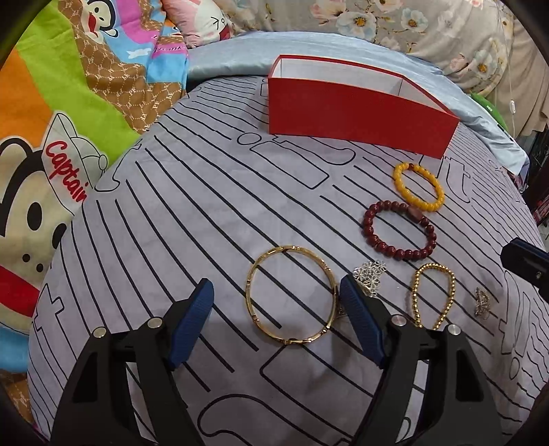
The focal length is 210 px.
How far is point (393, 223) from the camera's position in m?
0.15

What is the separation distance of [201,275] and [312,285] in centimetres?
6.9

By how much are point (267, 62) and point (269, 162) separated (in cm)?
30.3

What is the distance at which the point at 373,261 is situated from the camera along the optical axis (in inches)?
5.12

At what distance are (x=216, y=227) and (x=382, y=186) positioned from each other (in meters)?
0.14

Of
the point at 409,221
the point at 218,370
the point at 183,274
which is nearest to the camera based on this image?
the point at 218,370

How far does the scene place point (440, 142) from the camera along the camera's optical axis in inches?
7.24

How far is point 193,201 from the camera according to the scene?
15.7 centimetres

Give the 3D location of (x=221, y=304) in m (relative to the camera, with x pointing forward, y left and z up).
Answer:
(0.114, 0.031, -0.048)

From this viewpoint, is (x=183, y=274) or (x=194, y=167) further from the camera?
(x=194, y=167)

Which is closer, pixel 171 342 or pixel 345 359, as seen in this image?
pixel 171 342

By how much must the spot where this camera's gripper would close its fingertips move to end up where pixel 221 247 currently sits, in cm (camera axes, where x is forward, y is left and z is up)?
(0.5, 3.5, 1.8)

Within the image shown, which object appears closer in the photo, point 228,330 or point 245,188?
point 228,330

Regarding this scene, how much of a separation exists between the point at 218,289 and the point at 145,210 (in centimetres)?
9.3

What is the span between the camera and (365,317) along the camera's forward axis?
78mm

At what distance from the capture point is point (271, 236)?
141 mm

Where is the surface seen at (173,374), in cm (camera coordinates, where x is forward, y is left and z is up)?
(8.5, 5.6, -8.5)

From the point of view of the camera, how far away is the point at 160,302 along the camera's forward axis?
110mm

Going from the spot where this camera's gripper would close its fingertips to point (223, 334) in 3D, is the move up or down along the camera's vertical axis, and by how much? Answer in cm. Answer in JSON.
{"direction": "down", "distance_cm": 2.7}

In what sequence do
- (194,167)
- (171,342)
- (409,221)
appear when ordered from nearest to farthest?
(171,342) → (409,221) → (194,167)

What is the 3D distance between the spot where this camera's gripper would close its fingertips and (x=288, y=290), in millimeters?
15

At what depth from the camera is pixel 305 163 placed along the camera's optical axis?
0.18m

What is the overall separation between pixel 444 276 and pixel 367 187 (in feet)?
0.33

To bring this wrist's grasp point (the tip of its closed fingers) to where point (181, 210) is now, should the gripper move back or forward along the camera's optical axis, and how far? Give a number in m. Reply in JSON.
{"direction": "forward", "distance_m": 0.021}

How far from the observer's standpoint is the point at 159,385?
4.2cm

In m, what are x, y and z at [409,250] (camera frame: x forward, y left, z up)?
(0.129, -0.097, -0.020)

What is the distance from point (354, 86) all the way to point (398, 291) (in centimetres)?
17.8
